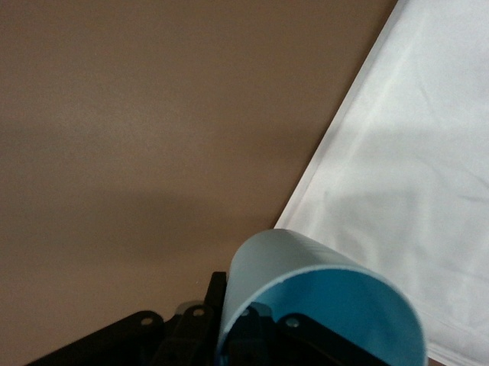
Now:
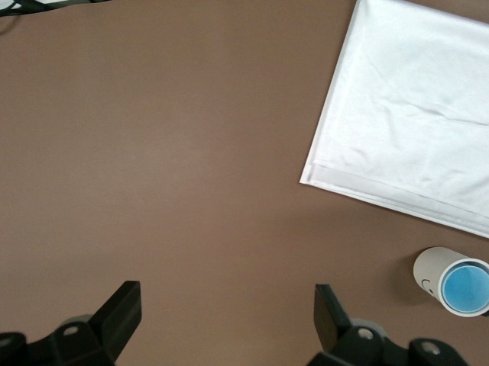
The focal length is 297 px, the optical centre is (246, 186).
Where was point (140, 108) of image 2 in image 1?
out of view
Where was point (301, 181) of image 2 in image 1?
hidden
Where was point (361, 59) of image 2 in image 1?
[405, 75]
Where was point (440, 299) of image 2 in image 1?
out of view
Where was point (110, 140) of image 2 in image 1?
out of view
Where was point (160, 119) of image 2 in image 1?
[3, 115]
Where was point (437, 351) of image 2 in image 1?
on the gripper
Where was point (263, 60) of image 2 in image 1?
[223, 38]
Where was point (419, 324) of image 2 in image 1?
out of view
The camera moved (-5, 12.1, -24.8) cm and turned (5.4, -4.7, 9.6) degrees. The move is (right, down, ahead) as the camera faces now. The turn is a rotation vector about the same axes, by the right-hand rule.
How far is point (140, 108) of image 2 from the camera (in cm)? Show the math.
Match in image 1: out of view, so can't triangulate
Estimated depth ≈ 54.3 cm
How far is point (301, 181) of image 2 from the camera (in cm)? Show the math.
Match in image 1: hidden, so can't triangulate
Estimated depth ≈ 54.3 cm
